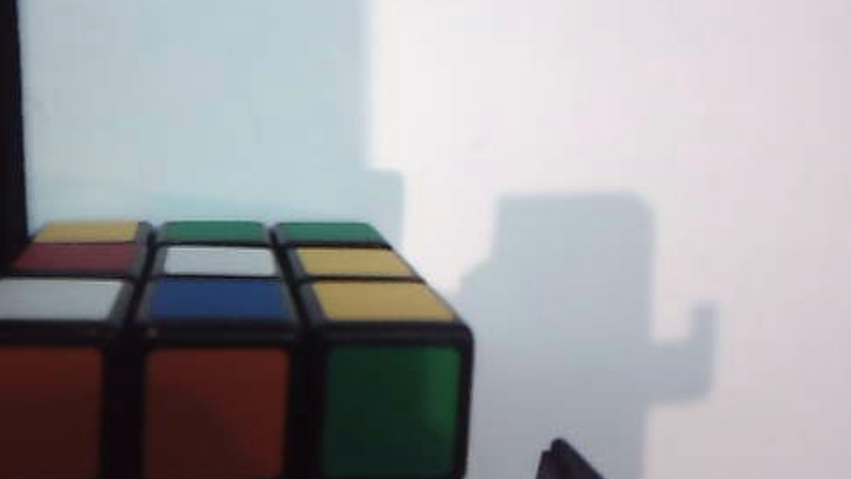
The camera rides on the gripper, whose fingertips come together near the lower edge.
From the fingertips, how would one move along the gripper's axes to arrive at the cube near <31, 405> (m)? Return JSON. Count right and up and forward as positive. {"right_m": -0.020, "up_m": 0.017, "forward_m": -0.005}
